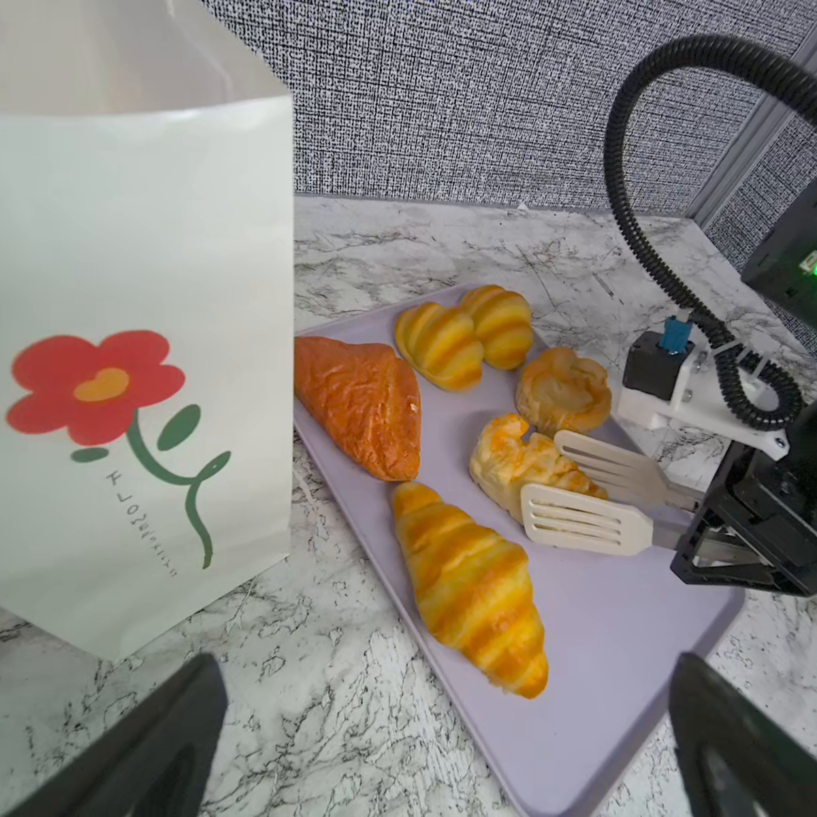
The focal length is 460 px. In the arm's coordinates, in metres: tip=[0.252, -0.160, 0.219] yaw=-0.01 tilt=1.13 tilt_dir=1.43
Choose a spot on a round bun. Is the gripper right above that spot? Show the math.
Round bun: at (564, 389)
Going straight down, the gripper lands at: (336, 749)
Offset right in the picture ≈ 0.157 m
Offset up in the picture ≈ 0.238 m
Picture right, in the arm's axes = (cos(yaw), sin(yaw)) = (cos(-0.01), sin(-0.01)) = (1.000, -0.010)
Picture up, in the arm's axes = (-sin(yaw), cos(yaw)) = (0.010, 1.000)
Move = offset right * picture right + offset up * picture up = 0.157 * (1.000, -0.010) + 0.238 * (0.010, 1.000) = (0.159, 0.236) m
Target = tip + move = (0.252, -0.160) + (0.159, 0.236) = (0.411, 0.076) m
Distance to move = sqrt(0.159^2 + 0.236^2) = 0.285 m
Lined up (within 0.02 m)? 0.285 >= 0.02, so no
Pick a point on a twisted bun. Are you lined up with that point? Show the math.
Twisted bun: at (509, 454)
Going straight down, the gripper lands at: (336, 749)
Offset right in the picture ≈ 0.105 m
Offset up in the picture ≈ 0.174 m
Picture right, in the arm's axes = (cos(yaw), sin(yaw)) = (cos(-0.01), sin(-0.01)) = (1.000, -0.010)
Picture up, in the arm's axes = (-sin(yaw), cos(yaw)) = (0.010, 1.000)
Move = offset right * picture right + offset up * picture up = 0.105 * (1.000, -0.010) + 0.174 * (0.010, 1.000) = (0.107, 0.173) m
Target = tip + move = (0.252, -0.160) + (0.107, 0.173) = (0.359, 0.013) m
Distance to move = sqrt(0.107^2 + 0.173^2) = 0.203 m
Lined up (within 0.02 m)? 0.203 >= 0.02, so no
